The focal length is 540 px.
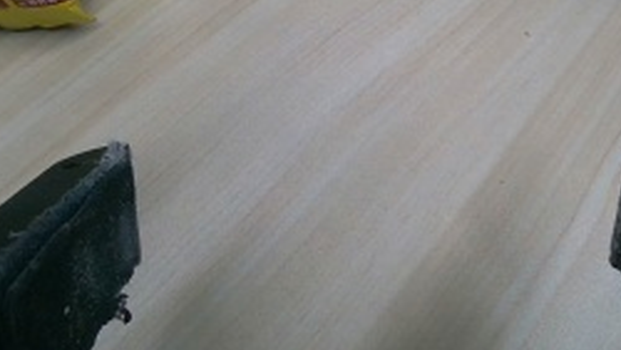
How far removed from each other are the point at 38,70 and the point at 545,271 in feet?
0.45

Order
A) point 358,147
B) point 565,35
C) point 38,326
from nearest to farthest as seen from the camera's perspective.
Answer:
point 38,326, point 358,147, point 565,35

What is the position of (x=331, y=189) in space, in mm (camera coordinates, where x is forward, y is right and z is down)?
(133, 5, 3)

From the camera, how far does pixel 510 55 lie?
6.05 inches

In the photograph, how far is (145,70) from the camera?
14.4 centimetres

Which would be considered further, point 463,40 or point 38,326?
point 463,40

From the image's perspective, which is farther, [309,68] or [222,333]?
[309,68]

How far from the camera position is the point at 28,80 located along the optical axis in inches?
5.52

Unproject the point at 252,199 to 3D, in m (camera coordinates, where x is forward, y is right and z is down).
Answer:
(0.130, -0.014, 0.006)

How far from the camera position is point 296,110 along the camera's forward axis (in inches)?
5.57

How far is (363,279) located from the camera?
12.4 centimetres

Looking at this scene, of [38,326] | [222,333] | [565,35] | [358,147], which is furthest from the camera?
[565,35]

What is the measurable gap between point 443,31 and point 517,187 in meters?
0.05

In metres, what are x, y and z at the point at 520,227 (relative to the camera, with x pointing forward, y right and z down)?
(0.131, 0.051, 0.013)

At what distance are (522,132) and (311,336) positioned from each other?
77mm

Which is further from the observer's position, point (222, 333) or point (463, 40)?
point (463, 40)

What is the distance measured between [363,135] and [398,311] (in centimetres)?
4.5

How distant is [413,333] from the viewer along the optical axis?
11.9cm

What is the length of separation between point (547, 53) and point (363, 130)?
0.06 m

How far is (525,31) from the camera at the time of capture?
0.518ft

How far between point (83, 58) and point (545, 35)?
0.13 m

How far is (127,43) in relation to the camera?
5.80 inches

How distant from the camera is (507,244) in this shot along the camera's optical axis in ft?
0.42
